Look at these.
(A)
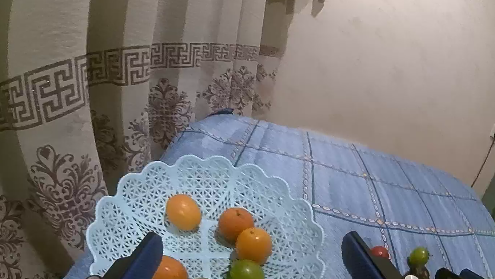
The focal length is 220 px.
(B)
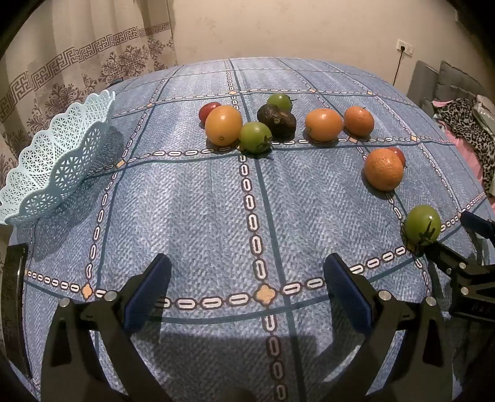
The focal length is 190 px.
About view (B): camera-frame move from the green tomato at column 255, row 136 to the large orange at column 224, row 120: 1.0 inches left, 0.6 inches up and 0.0 inches forward
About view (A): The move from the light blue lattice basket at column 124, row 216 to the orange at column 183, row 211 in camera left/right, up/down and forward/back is 2.4 inches right, 0.2 inches up and 0.9 inches forward.
